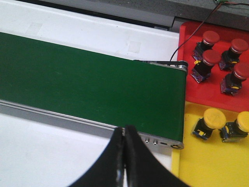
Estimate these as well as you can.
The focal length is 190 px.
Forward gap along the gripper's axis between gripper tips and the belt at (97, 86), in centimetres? 24.1 centimetres
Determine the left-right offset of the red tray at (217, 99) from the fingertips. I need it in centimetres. right 20.9 centimetres
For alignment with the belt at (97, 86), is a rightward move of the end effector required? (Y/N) N
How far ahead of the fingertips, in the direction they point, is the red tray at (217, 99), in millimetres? 304 millimetres
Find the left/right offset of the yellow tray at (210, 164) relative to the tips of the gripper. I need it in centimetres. right 15.8 centimetres
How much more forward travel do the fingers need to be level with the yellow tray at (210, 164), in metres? 0.193 metres
